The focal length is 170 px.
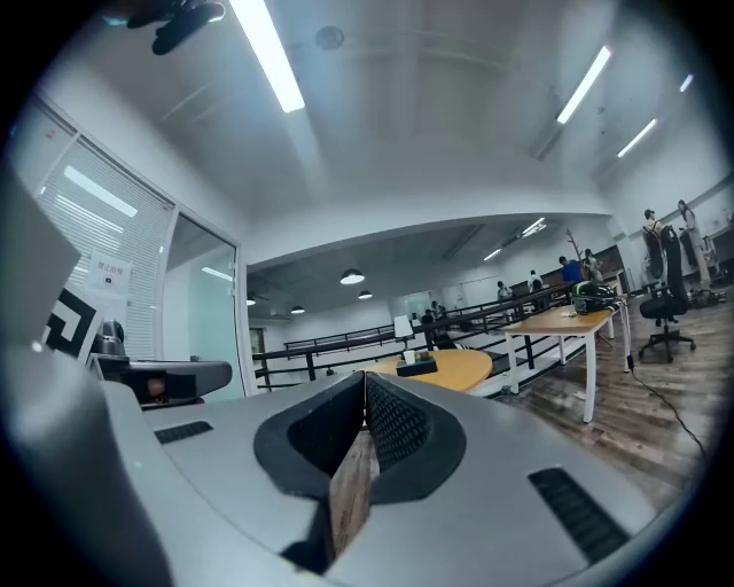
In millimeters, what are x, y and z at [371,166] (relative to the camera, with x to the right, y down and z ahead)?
(72, -1789, 2195)

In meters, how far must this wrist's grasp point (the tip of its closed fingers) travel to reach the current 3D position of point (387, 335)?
1.72

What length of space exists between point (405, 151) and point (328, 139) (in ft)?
3.79

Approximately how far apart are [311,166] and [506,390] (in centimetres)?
375.7

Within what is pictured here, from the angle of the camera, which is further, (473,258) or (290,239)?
(473,258)

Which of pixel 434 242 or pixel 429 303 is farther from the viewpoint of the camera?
pixel 429 303

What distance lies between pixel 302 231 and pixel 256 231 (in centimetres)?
74.1

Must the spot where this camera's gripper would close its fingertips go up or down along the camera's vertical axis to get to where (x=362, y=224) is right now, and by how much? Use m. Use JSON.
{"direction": "up", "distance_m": 0.839}

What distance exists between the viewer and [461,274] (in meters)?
6.34

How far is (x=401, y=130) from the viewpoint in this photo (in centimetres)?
201.5

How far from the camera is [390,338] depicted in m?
1.74

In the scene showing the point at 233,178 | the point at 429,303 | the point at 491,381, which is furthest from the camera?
the point at 429,303

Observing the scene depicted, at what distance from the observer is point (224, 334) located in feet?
4.88

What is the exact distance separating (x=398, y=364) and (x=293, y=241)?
1817 mm

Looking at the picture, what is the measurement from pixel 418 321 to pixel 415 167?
16.892 ft

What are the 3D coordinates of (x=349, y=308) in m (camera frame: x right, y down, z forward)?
(-0.646, 0.698, 6.609)

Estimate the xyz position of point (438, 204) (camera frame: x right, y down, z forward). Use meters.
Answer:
(0.906, -1.077, 1.950)

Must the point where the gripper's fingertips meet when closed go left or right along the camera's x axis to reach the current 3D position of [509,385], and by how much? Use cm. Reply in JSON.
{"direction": "right", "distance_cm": 151.0}

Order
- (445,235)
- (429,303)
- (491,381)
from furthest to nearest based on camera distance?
1. (429,303)
2. (445,235)
3. (491,381)

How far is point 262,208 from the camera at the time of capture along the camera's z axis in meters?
2.21

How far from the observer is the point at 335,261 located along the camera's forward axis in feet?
18.32

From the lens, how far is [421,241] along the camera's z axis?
5.32 m

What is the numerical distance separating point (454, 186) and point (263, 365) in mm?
7628

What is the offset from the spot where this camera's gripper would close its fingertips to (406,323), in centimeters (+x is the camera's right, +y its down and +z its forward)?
(34.9, 22.7, 132.8)

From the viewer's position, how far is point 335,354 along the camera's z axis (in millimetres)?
6561

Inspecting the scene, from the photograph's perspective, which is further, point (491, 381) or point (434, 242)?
point (434, 242)

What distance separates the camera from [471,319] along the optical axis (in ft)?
5.61
